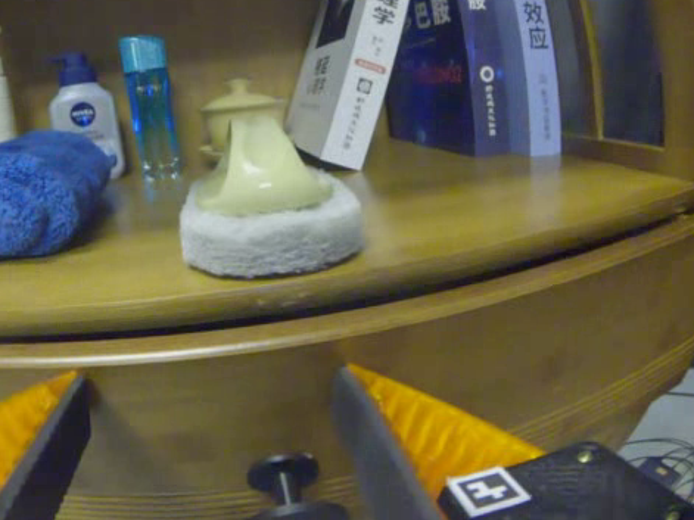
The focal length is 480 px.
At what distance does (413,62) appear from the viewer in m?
0.419

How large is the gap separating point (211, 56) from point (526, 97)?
0.315 m

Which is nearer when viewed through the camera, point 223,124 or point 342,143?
point 342,143

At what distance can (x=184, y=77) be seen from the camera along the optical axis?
0.440 meters

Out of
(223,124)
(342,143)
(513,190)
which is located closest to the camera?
(513,190)

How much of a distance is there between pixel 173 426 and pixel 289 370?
4.5cm

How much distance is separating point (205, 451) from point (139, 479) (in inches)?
1.20

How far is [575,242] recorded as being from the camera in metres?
0.208

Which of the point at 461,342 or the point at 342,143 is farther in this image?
the point at 342,143

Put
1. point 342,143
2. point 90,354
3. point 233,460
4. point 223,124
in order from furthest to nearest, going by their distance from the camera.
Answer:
point 223,124
point 342,143
point 233,460
point 90,354

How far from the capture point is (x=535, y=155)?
1.178 ft

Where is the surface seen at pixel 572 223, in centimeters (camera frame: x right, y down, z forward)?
(10.9, -1.5, 21.2)

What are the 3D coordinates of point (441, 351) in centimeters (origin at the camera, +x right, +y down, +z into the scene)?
(3.4, 3.7, 16.6)

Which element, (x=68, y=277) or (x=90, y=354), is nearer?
(x=90, y=354)

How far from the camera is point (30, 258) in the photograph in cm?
20.0

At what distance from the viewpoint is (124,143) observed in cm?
42.4

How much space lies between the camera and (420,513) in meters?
0.083

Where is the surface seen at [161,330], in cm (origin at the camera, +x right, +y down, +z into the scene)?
(-6.4, 3.0, 16.1)

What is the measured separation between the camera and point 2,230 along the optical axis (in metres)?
0.181

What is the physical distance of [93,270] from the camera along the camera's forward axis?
187mm

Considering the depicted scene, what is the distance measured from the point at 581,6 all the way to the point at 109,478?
0.418m

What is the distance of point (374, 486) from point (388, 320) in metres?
0.064

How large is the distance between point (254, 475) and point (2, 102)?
1.370 ft
